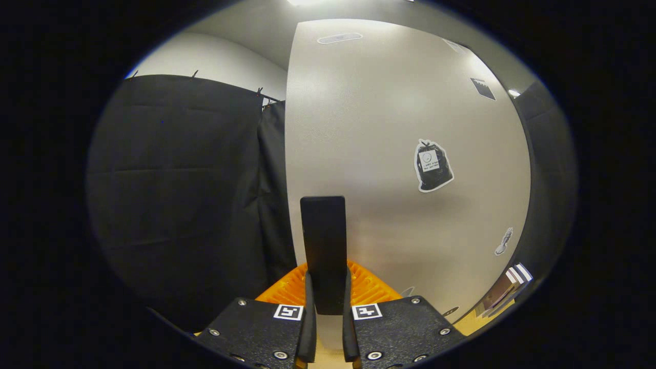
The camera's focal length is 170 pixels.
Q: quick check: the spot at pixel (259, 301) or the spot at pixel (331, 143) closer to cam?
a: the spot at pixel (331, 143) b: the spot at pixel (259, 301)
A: b: the spot at pixel (259, 301)
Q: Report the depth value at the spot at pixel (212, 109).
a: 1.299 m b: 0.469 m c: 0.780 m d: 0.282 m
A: b: 0.469 m
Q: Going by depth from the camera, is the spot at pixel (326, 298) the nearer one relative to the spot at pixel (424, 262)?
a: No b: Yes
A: b: Yes
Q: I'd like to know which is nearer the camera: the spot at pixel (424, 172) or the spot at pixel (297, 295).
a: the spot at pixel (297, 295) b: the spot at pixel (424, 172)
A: a: the spot at pixel (297, 295)
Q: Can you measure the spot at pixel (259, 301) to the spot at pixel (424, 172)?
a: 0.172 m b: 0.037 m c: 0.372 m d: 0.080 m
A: a: 0.172 m
